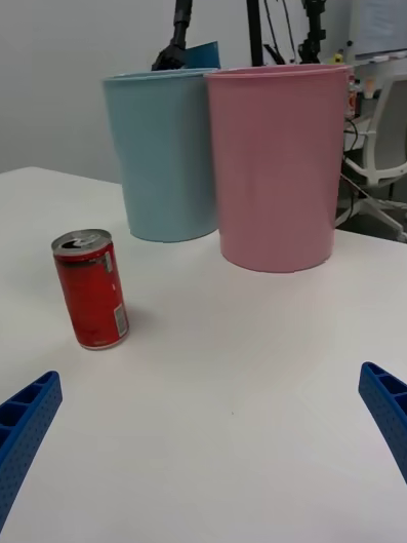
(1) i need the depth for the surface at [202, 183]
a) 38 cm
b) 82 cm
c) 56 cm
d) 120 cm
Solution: c
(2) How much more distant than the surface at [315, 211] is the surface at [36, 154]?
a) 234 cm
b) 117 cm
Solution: b
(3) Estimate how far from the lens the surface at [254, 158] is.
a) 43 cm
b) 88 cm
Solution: a
